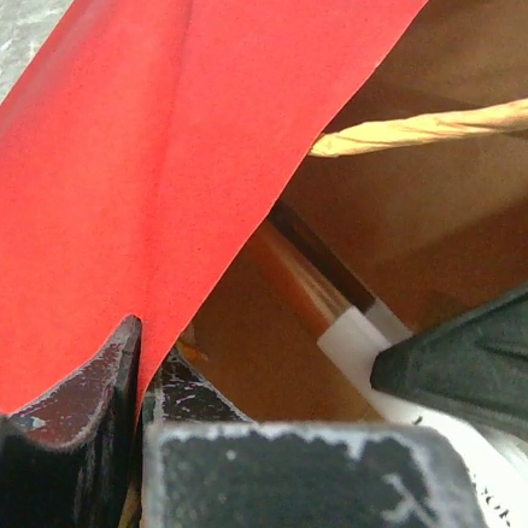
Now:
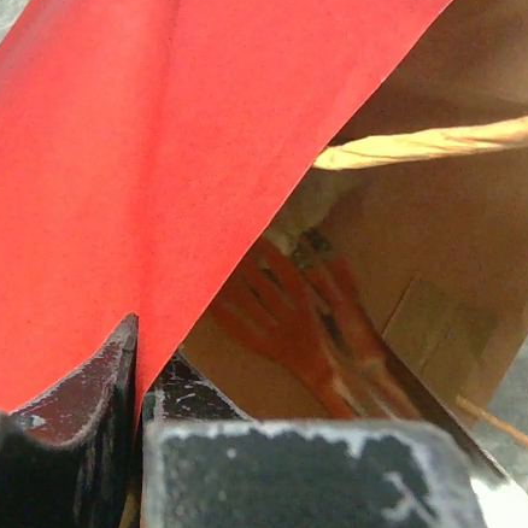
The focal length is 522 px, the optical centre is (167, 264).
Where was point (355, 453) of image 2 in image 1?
on the gripper
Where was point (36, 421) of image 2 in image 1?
on the gripper
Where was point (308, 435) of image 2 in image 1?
on the gripper
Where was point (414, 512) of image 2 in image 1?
on the gripper
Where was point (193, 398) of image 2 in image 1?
on the gripper
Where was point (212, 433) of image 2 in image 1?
on the gripper
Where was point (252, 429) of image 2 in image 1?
on the gripper
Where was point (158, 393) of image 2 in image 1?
on the gripper
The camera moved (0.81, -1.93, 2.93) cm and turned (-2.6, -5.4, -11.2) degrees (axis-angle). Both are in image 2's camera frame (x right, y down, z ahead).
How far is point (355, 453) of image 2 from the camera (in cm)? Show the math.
Match in image 1: it moves with the camera, so can't triangulate
Estimated depth ≈ 3.2 cm
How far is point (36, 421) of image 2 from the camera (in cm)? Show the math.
Match in image 1: it moves with the camera, so can't triangulate
Estimated depth ≈ 7.6 cm
